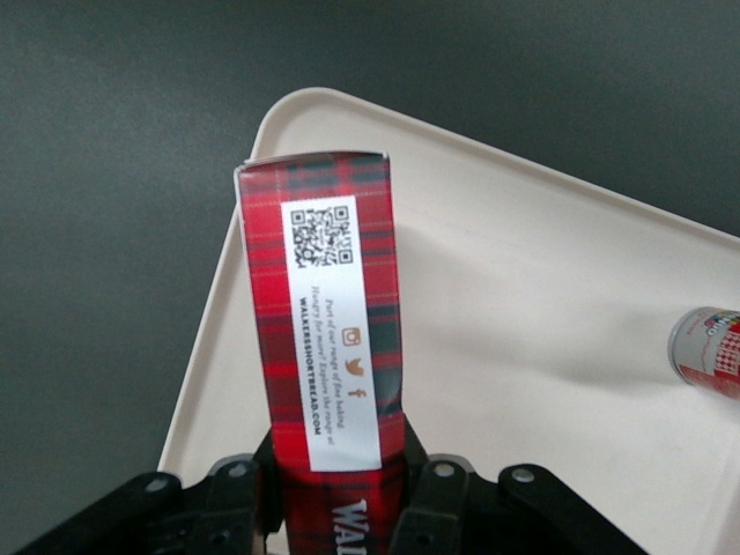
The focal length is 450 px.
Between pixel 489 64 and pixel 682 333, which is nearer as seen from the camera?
pixel 489 64

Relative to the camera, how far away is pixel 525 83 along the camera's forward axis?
26.5 cm

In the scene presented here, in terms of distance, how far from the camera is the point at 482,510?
105 mm

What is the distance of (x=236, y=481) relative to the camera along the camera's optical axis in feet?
0.36

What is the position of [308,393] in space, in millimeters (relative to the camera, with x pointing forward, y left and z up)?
(123, 18, -30)

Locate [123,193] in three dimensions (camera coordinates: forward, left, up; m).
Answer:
(0.250, 0.140, 0.050)

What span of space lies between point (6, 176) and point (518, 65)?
0.29 m

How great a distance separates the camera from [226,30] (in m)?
0.25

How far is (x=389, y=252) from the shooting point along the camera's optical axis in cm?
11.0

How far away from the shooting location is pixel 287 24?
25.0 cm

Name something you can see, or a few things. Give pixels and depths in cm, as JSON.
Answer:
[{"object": "red cookie box", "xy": [325, 313], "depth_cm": 11.6}, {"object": "tray", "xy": [544, 335], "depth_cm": 28.1}]

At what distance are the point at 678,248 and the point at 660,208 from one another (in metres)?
0.03

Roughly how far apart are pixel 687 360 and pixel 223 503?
11.50 inches

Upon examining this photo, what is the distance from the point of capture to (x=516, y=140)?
26.8cm

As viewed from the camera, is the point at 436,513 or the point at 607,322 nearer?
the point at 436,513

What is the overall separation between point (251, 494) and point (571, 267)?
23.9cm

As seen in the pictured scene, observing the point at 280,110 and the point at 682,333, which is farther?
the point at 682,333

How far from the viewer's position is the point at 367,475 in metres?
0.12
